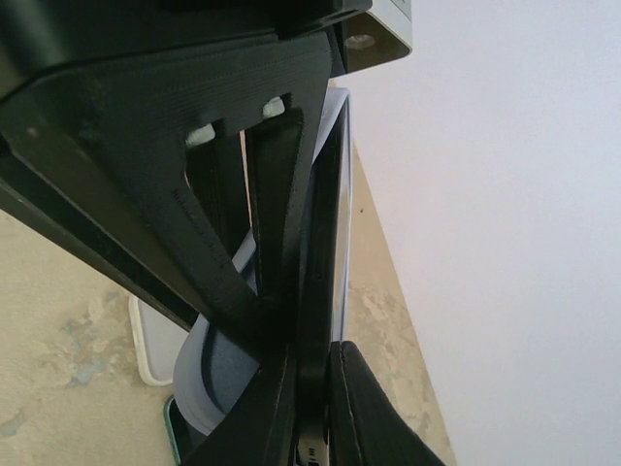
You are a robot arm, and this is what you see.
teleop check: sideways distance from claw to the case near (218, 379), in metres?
left 0.022
